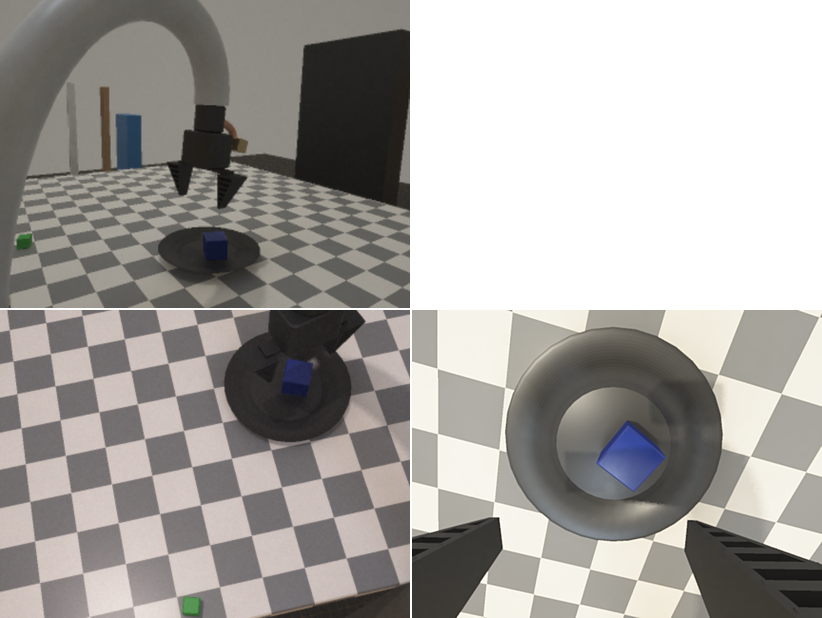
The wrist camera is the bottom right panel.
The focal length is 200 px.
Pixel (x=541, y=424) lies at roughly 174 mm from the camera.
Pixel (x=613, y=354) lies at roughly 154 mm from the camera.
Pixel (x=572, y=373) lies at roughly 160 mm from the camera.
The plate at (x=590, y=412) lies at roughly 176 mm from the camera.
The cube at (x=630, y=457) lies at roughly 149 mm from the camera.
